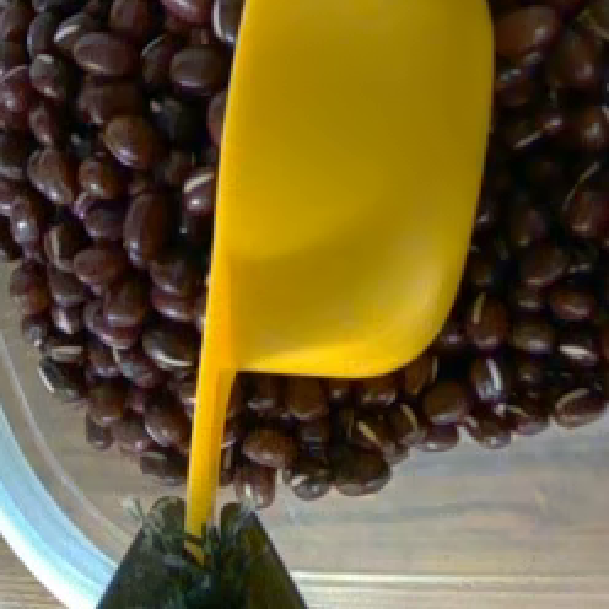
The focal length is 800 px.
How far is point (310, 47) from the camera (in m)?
0.094
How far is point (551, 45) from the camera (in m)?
0.102
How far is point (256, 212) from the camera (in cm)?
9.3
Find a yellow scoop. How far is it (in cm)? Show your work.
Pixel: (354, 138)
Endpoints: (217, 224), (465, 255)
Size in pixels = sqrt((465 - 217)^2 + (255 - 224)^2) = 250 px
Actual size: about 3.1 cm
Depth = focal length * actual size / size in pixels = 800 * 3.1 / 250 = 9.9 cm
